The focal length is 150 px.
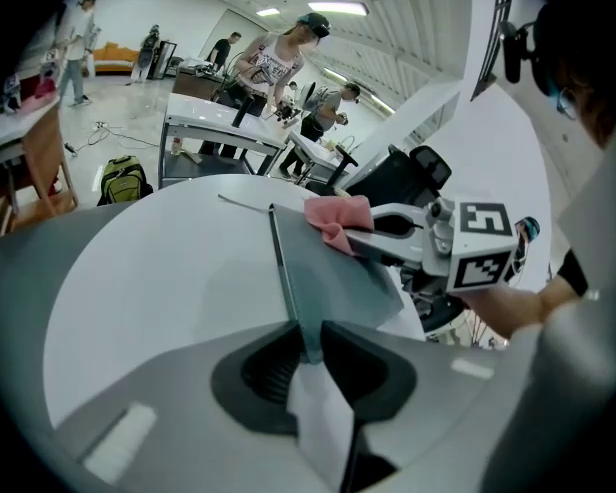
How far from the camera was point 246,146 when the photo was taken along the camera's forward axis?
2.471 ft

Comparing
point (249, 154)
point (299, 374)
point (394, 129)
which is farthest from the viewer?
point (249, 154)

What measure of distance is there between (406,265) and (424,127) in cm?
481.4

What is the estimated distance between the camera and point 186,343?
64mm

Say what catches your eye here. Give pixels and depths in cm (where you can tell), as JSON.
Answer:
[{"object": "backpack", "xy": [122, 179]}, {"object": "cloth", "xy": [336, 221], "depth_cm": 18.6}, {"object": "notebook", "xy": [334, 276], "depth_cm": 15.2}]

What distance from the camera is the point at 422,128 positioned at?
273.3cm

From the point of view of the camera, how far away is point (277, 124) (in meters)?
2.809

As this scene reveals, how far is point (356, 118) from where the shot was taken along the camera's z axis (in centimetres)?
369.1

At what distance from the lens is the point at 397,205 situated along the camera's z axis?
19.1 centimetres

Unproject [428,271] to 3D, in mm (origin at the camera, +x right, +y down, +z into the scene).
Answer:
(118, 25, 125)

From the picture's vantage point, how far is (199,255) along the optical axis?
0.096 m

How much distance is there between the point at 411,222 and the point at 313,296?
0.150 metres

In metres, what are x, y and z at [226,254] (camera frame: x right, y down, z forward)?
(-0.064, 0.006, 0.109)

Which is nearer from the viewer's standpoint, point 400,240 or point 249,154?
point 400,240

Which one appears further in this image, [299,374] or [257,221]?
[257,221]

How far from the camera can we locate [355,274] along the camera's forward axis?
0.168 metres

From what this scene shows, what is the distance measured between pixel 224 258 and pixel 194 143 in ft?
7.488

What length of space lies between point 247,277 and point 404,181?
1.246m
